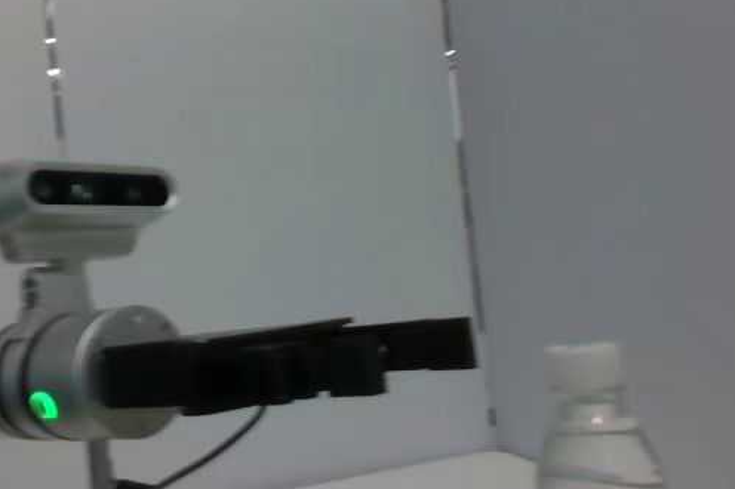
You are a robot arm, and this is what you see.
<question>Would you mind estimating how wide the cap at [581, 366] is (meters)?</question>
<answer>0.02 meters</answer>
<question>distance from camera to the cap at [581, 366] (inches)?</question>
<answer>15 inches</answer>
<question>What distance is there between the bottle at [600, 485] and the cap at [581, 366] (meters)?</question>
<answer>0.05 meters</answer>
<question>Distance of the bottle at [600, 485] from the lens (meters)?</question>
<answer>0.38 meters</answer>
